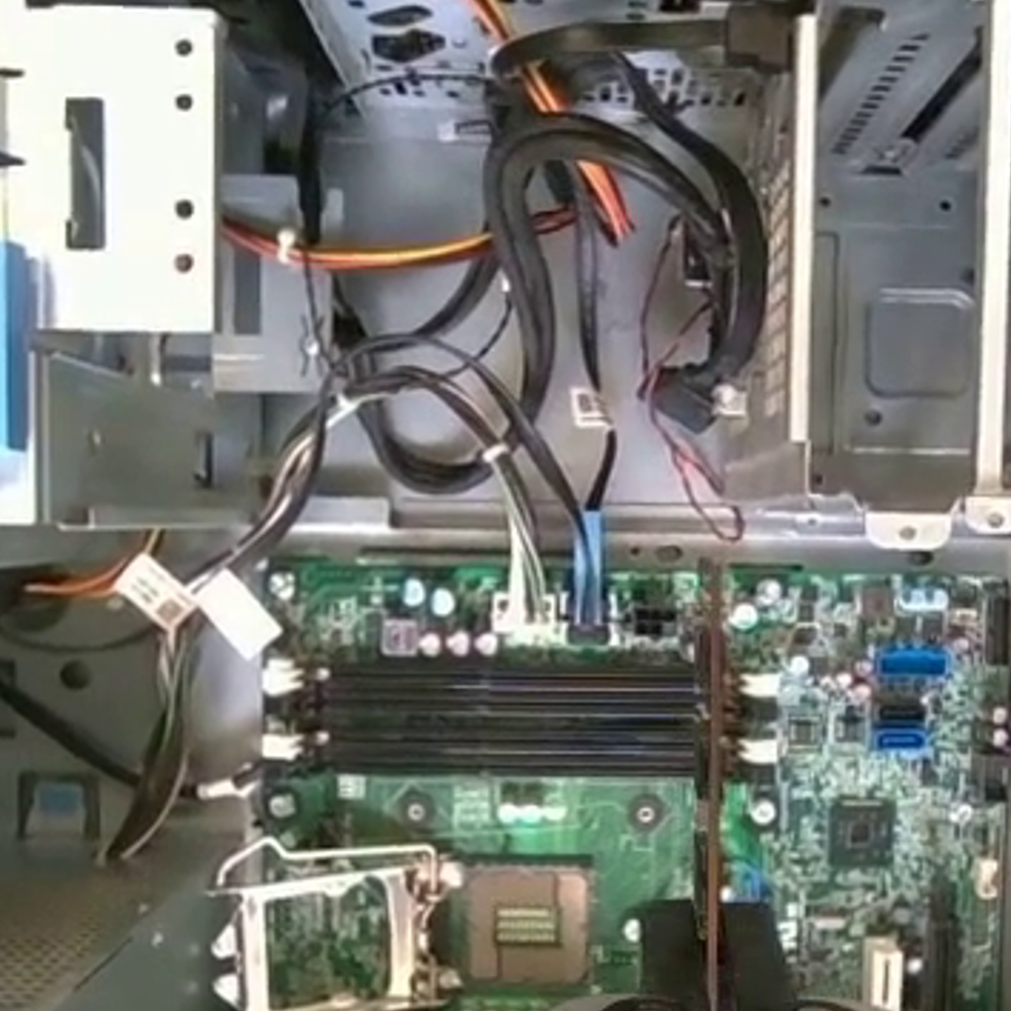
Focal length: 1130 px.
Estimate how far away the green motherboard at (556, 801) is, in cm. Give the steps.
Real size ≈ 24.2 cm
Endpoints: (267, 796), (1004, 809)
Size in pixels = √((1004 − 267)² + (809 − 796)²) = 737 px
Distance from the camera = focal length × real size ÷ size in pixels = 1130 × 24.2 ÷ 737 = 37.1 cm
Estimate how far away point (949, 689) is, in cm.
37.1
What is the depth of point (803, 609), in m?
0.367
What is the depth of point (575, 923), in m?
0.372
